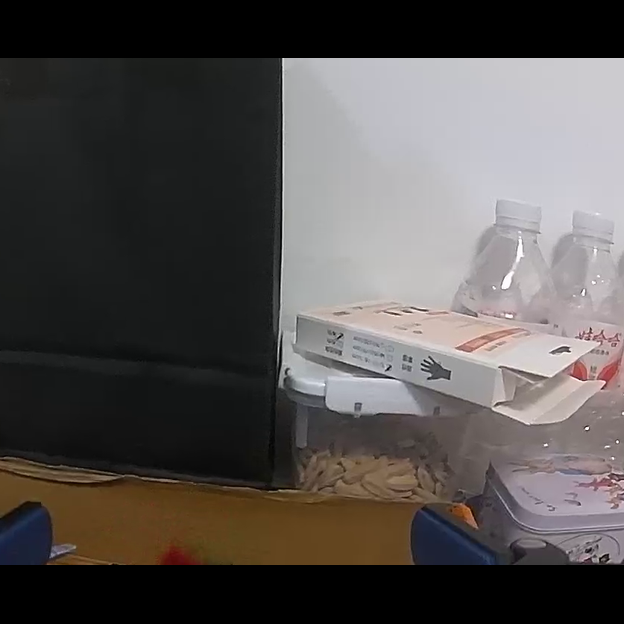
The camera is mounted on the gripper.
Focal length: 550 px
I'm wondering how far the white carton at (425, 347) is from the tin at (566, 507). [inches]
About 5 inches
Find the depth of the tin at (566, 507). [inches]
About 11 inches
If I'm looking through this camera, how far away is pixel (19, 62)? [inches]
About 10 inches
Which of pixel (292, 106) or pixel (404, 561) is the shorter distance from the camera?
Pixel (404, 561)
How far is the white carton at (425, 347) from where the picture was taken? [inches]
About 11 inches
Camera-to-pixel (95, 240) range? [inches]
About 11 inches
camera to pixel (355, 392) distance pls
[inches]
About 11 inches
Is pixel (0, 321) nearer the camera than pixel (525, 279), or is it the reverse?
Pixel (0, 321)
